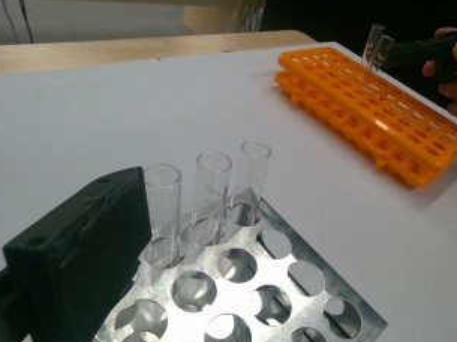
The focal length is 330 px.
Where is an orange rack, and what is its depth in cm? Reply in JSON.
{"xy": [414, 143], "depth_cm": 34.1}
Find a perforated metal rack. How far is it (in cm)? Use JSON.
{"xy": [253, 296], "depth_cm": 14.2}
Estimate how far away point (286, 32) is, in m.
0.708
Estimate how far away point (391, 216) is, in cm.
32.3
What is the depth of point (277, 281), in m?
0.151
